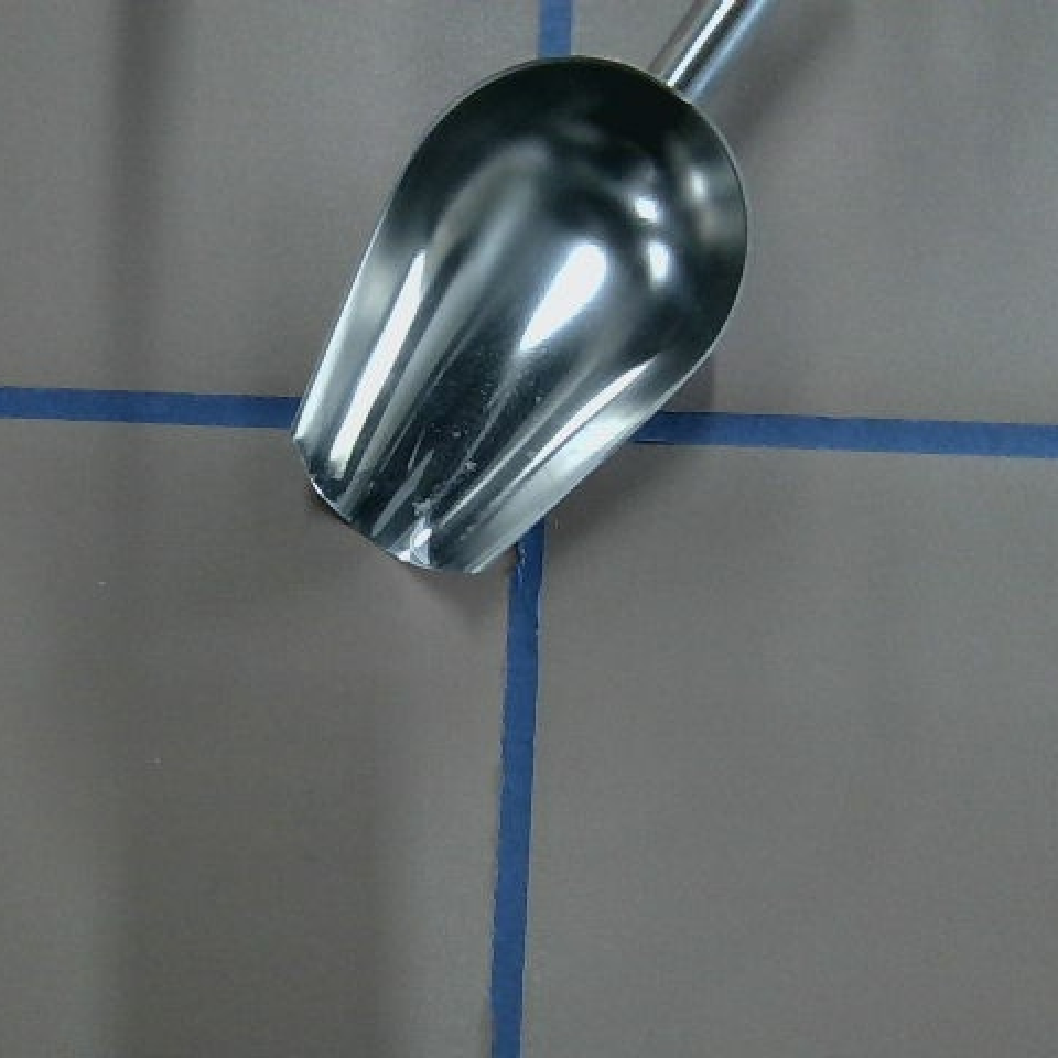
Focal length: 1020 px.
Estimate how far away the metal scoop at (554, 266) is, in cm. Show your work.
True size ~ 14.7 cm
Opposite edges: (419, 564), (643, 71)
Size in pixels = sqrt((643 - 419)**2 + (564 - 71)**2) = 542 px
Distance = focal length * true size / size in pixels = 1020 * 14.7 / 542 = 27.7 cm
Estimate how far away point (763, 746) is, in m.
0.309
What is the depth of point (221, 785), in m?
0.321
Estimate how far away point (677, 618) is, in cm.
31.1
